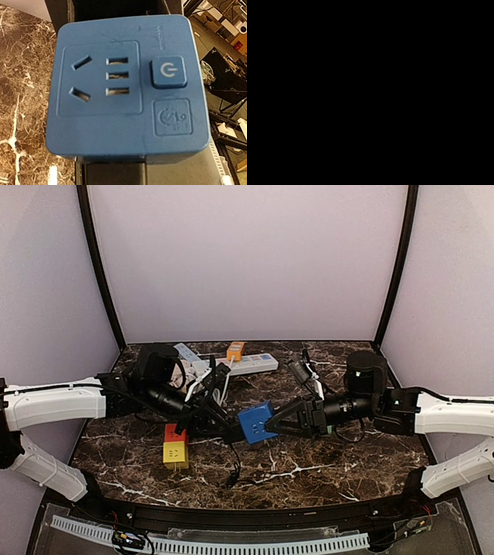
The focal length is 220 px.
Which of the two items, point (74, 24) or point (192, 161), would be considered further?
point (192, 161)

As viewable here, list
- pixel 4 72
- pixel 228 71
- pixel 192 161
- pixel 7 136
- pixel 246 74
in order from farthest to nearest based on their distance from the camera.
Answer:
pixel 246 74, pixel 228 71, pixel 192 161, pixel 4 72, pixel 7 136

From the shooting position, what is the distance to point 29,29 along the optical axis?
1.710ft

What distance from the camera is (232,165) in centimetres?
67.1

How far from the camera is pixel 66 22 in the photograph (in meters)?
0.13

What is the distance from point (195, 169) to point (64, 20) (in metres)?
0.53

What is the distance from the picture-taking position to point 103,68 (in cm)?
8.0

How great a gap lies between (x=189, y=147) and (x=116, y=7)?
12.2 centimetres

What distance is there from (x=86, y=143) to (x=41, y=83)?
39.2cm

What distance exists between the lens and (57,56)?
8.6 centimetres

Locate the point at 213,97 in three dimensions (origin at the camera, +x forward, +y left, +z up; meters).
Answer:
(3.194, -1.412, -0.072)

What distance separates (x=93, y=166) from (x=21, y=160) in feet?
0.90

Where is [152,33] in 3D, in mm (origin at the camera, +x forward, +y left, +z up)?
(84, -12, 24)

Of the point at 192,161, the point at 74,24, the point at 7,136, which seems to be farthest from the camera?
the point at 192,161

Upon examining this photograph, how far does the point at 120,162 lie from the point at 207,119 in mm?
36

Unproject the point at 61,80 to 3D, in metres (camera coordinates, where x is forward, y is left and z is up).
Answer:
(0.081, 0.024, 0.005)

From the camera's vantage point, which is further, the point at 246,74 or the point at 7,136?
the point at 246,74

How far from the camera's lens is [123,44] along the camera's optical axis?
83mm

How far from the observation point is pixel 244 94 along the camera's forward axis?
3.12 metres

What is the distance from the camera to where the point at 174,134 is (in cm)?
6.8

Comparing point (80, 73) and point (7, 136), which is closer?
point (80, 73)

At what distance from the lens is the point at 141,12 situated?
0.16 meters

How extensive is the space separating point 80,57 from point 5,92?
1.125 feet
